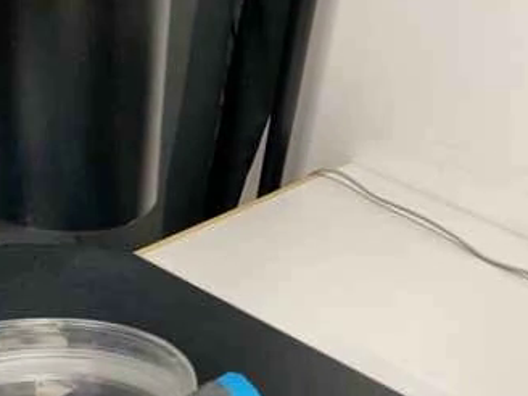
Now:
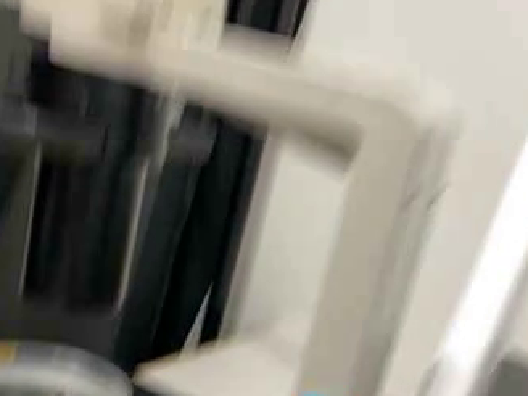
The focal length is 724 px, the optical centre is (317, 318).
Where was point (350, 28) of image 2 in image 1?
out of view
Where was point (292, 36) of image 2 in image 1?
out of view
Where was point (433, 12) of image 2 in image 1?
out of view
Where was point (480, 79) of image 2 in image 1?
out of view
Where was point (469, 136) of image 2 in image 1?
out of view
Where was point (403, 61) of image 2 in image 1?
out of view
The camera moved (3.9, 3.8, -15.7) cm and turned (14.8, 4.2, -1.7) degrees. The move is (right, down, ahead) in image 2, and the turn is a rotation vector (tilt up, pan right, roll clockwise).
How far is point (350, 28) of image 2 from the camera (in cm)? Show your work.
Match in image 1: out of view, so can't triangulate
Depth ≈ 95.8 cm
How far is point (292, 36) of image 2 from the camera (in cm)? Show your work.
Match in image 1: out of view, so can't triangulate
Depth ≈ 96.5 cm
